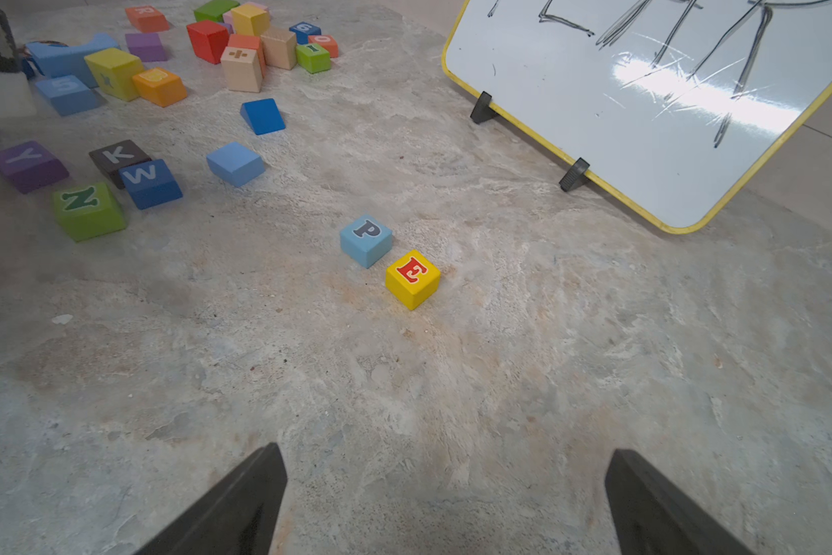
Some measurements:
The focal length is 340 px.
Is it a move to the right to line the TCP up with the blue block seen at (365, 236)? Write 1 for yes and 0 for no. 0
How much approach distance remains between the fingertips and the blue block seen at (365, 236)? 0.180 meters.
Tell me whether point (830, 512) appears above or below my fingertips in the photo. Below.
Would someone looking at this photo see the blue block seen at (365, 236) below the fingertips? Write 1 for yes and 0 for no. 0.
